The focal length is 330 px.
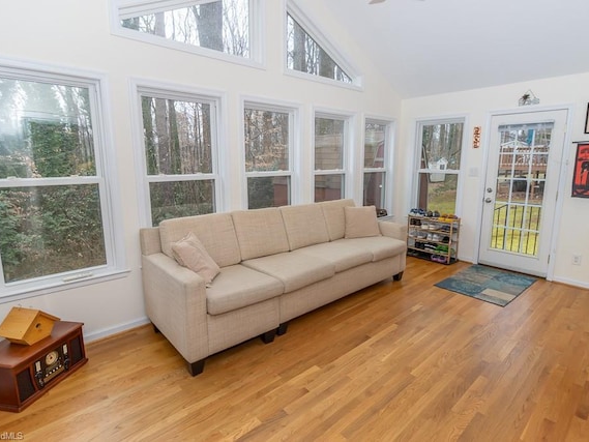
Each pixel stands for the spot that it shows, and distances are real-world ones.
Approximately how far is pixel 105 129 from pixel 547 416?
3.39m

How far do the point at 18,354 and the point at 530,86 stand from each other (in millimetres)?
5218

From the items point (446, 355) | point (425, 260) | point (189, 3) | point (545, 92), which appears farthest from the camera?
point (425, 260)

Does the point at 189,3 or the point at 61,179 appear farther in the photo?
the point at 189,3

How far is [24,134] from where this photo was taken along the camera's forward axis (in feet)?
7.58

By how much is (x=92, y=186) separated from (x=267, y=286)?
1536 mm

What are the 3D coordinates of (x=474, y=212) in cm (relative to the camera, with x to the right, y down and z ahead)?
(243, -11, 438)

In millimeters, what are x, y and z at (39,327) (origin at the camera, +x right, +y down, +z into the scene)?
(-1585, 666, 2136)

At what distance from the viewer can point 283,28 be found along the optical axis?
3389mm

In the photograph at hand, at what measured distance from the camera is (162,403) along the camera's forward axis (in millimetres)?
1963

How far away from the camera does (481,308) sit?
10.1 ft

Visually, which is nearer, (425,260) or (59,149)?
(59,149)

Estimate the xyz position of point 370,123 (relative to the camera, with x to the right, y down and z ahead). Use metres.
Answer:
(1.09, -1.39, 4.70)

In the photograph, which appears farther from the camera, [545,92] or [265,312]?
[545,92]

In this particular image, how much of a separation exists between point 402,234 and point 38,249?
3352mm

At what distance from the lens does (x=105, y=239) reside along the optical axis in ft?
8.82

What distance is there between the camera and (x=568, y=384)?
2.03 m

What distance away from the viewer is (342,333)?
2703 mm

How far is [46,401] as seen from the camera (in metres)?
1.99

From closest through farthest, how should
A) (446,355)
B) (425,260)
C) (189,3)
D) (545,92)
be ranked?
(446,355) → (189,3) → (545,92) → (425,260)

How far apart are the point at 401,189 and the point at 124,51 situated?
403 centimetres

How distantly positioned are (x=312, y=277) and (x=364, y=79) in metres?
2.94

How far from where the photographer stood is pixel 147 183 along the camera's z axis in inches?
112
